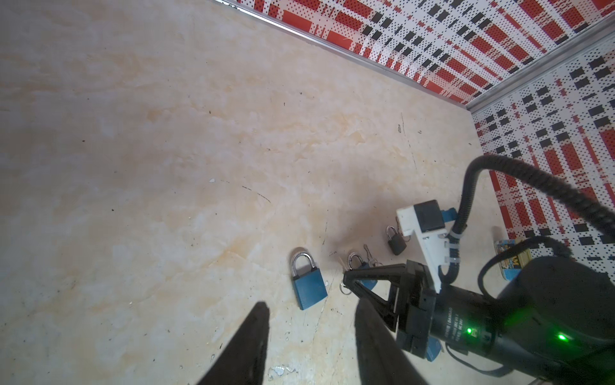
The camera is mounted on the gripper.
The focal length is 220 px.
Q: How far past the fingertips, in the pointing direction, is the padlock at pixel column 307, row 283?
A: about 15.9 cm
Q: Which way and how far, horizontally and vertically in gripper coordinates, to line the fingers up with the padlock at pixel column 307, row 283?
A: left: 0.3 cm, then down: 16.1 cm
